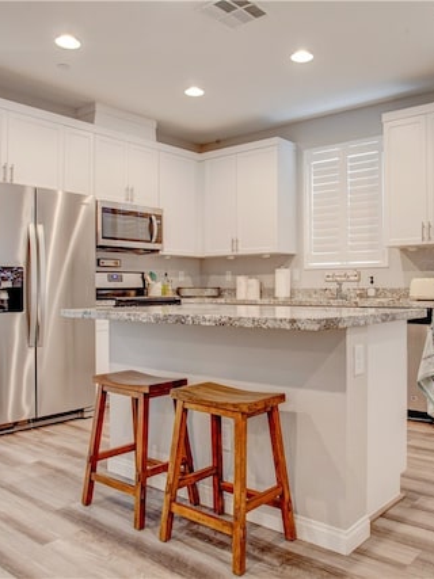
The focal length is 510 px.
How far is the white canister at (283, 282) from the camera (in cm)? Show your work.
Edges: (283, 268), (283, 299)
Real size ≈ 33.3 cm
Apparent size = 299 − 268 = 31 px
Distance from the camera = focal length × real size ÷ apparent size = 510 × 33.3 ÷ 31 = 547.8 cm
